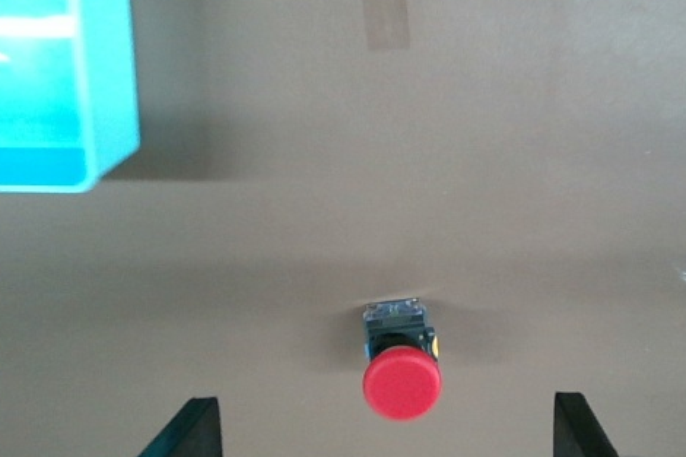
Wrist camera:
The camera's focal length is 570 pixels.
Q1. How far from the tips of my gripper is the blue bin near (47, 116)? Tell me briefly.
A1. Around 25.9cm, I'd say.

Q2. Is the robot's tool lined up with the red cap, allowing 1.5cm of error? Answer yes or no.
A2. No.

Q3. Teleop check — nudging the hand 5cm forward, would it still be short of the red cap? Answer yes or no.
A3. Yes.

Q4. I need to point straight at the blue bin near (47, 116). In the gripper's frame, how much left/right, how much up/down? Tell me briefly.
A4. The gripper should go 19.3cm left and 9.2cm up.

